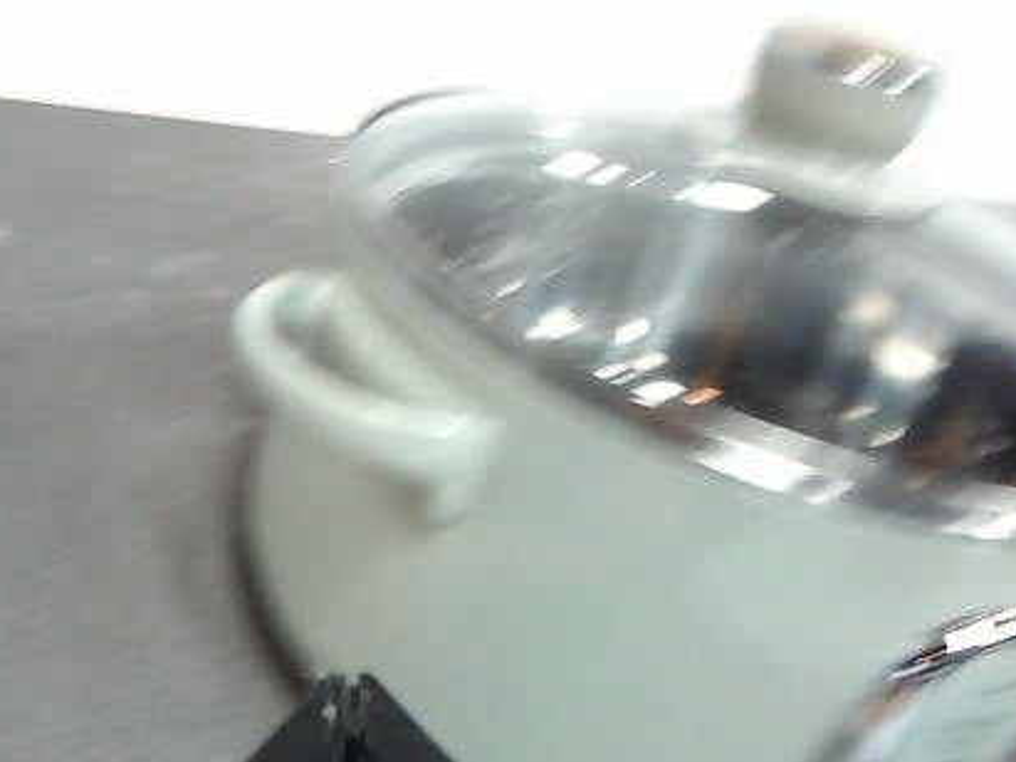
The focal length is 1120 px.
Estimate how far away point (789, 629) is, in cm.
23.3
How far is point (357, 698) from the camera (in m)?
0.122
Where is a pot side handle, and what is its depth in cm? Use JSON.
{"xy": [436, 449], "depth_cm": 23.7}
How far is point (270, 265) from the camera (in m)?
0.570
